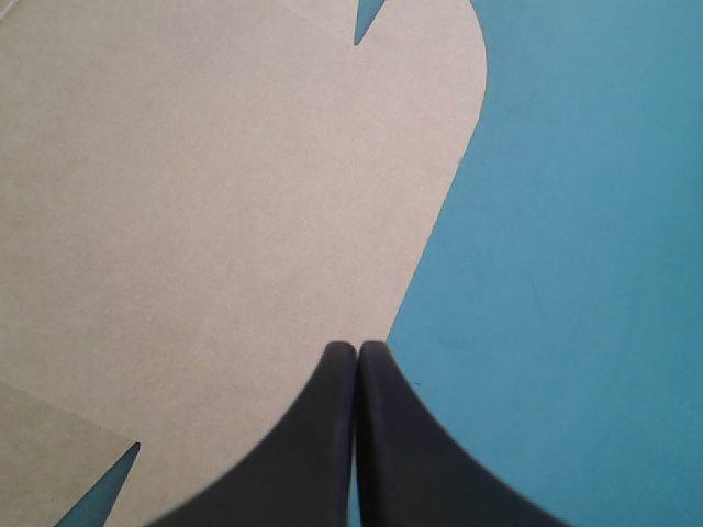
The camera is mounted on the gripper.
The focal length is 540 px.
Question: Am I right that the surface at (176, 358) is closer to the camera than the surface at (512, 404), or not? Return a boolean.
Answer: True

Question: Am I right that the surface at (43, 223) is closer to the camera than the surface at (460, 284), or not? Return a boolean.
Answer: True

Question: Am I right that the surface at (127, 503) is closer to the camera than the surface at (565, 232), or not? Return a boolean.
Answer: True

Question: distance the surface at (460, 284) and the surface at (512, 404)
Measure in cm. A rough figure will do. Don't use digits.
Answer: Eight centimetres

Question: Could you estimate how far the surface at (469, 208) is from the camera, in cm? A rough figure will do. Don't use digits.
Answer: Thirty-seven centimetres

